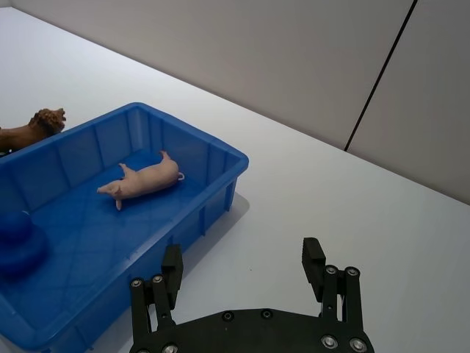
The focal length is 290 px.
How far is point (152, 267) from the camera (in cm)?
25.0
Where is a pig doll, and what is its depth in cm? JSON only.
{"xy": [158, 176], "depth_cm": 33.8}
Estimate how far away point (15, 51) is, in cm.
57.9
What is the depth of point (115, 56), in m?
0.618
